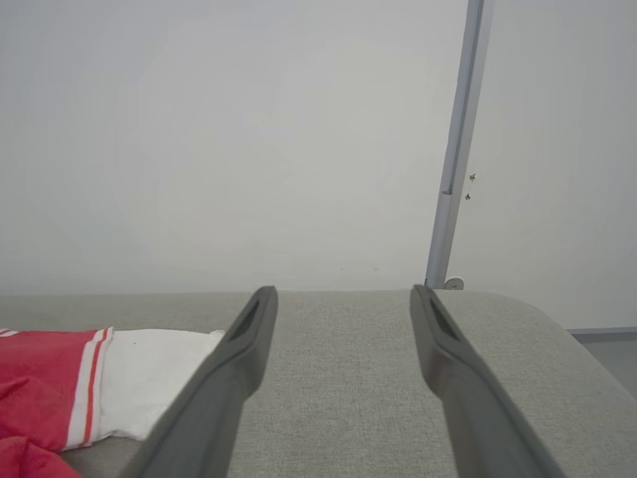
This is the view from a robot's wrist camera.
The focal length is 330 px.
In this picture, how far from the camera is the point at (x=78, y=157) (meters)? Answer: 0.52
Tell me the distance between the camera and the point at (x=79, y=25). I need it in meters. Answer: 0.45
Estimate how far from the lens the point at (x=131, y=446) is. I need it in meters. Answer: 0.25
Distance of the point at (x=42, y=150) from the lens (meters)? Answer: 0.52
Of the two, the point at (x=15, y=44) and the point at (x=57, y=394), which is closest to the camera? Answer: point at (x=57, y=394)
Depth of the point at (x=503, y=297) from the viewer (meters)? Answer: 0.48
